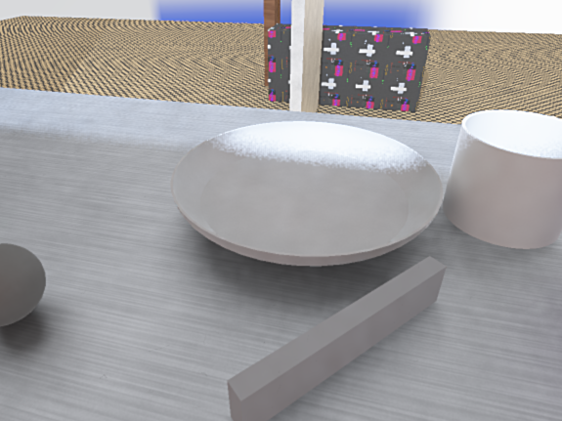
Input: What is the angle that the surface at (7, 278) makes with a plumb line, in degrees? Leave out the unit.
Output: 38
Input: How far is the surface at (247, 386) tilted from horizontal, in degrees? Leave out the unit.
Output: 0
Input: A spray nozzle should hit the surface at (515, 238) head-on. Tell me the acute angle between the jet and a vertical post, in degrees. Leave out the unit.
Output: 89
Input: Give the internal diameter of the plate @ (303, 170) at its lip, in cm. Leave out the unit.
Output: 17.9
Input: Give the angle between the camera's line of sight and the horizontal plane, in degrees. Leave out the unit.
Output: 34
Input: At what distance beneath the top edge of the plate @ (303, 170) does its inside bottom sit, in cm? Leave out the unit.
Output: 1.9
